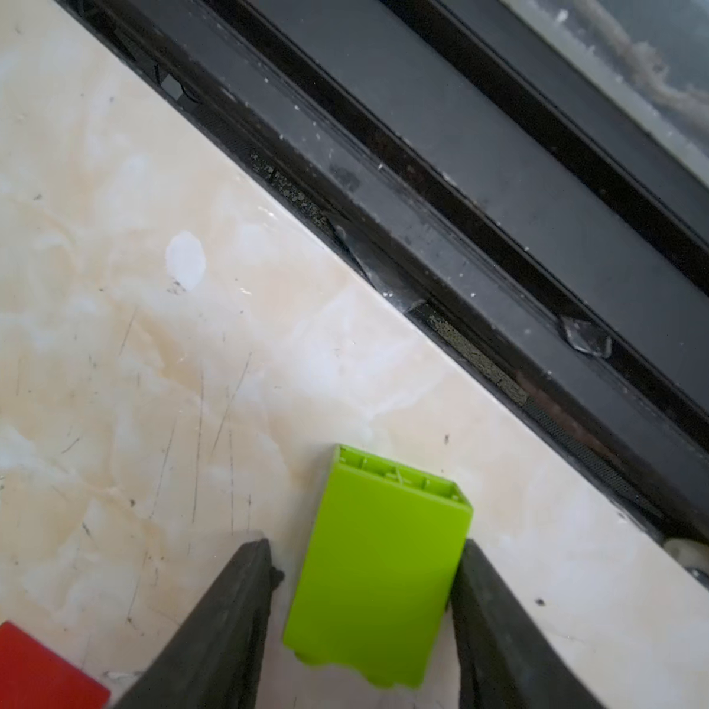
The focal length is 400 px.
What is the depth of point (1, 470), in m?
0.097
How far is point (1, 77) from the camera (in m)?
0.096
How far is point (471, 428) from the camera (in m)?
0.098
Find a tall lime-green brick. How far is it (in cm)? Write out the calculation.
Location: (394, 515)
Opposite edges: (307, 549), (449, 591)
Size in the image = sqrt((449 - 307)^2 + (591 - 549)^2) = 148 px
Real size: about 3.2 cm
Distance from the camera = focal length * real size / size in the image = 400 * 3.2 / 148 = 8.6 cm
